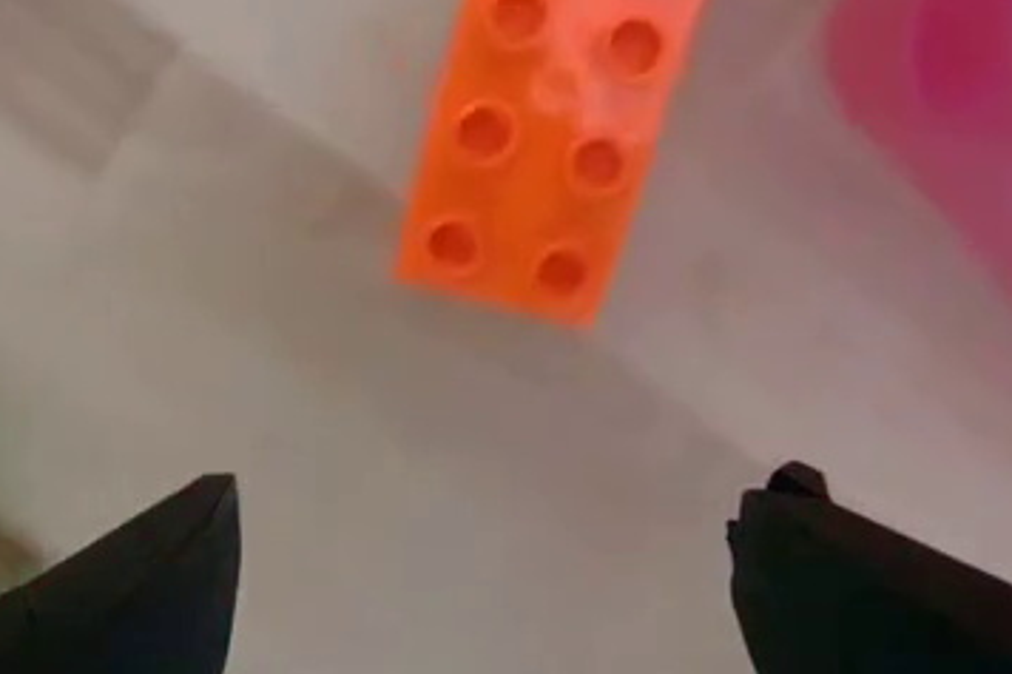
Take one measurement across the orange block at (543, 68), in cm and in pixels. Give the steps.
True size ≈ 3.1 cm
Edge pixels: (452, 40), (667, 107)
Apparent size = √((667 − 452)² + (107 − 40)²) = 225 px
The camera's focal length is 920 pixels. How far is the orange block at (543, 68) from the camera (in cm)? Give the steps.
Depth = focal length × true size ÷ apparent size = 920 × 3.1 ÷ 225 = 12.7 cm
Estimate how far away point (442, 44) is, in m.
0.145
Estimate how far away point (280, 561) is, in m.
0.176
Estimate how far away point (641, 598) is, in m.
0.174
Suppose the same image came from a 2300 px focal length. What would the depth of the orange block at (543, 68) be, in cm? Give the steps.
Depth = focal length × true size ÷ apparent size = 2300 × 3.1 ÷ 225 = 31.7 cm
